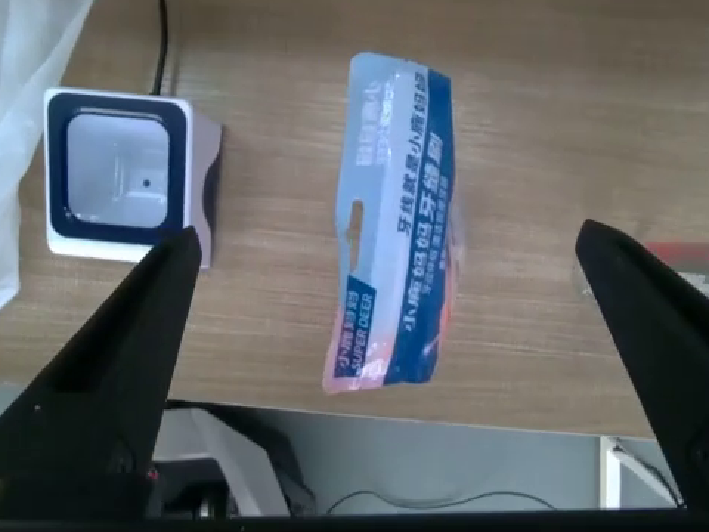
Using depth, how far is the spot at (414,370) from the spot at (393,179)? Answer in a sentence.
I'd say 96 mm.
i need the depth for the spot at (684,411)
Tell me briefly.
89 mm, roughly.
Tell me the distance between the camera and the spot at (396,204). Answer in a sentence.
The camera is 215 mm from the spot at (396,204).
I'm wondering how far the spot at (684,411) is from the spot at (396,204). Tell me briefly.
Somewhere around 144 mm.
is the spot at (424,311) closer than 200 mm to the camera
nope
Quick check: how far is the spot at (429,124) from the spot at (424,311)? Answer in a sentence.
It comes to 88 mm.
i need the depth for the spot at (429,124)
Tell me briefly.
217 mm from the camera.
